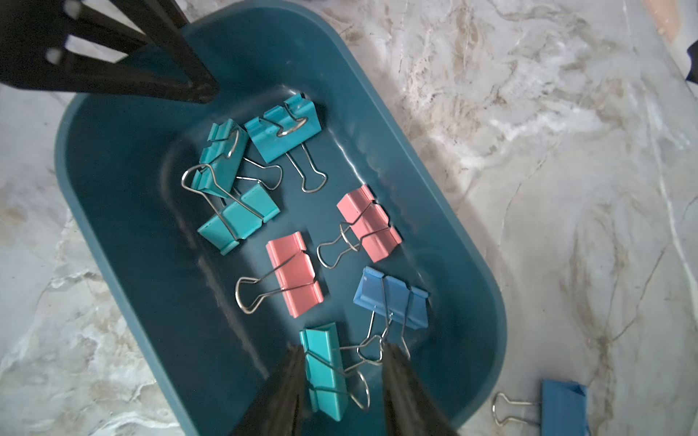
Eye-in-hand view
- gripper pushed 7 in where it points... still short of the blue binder clip seen at (280, 130)? (Y/N)
- N.
- How far into the scene is the pink binder clip seen at (289, 258), counting from the camera?
- ~6.8 in.
- From the wrist camera's point of view, how high or low is the blue binder clip seen at (280, 130) relative to the gripper's aim?
- 2.4 in up.
